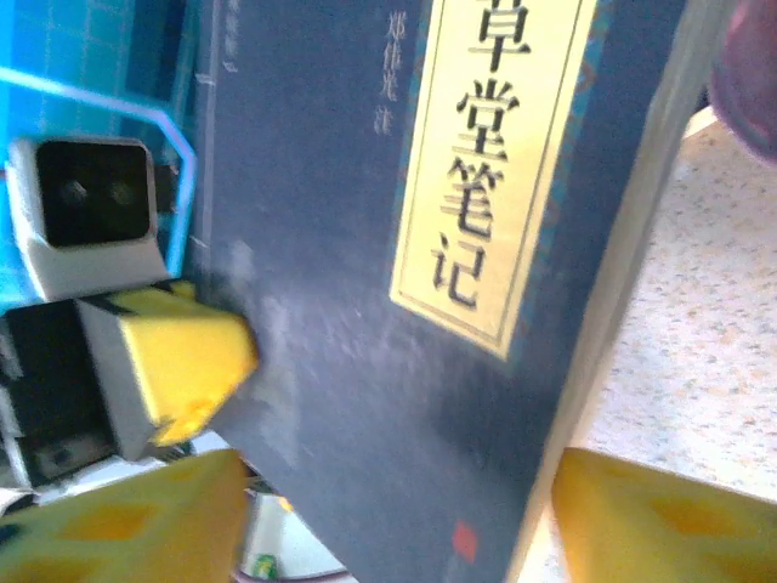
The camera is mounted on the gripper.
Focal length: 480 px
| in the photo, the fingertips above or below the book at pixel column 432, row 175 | below |
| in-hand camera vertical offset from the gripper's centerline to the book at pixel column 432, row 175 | up 5.4 cm |
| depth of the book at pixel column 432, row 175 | 8.6 cm |
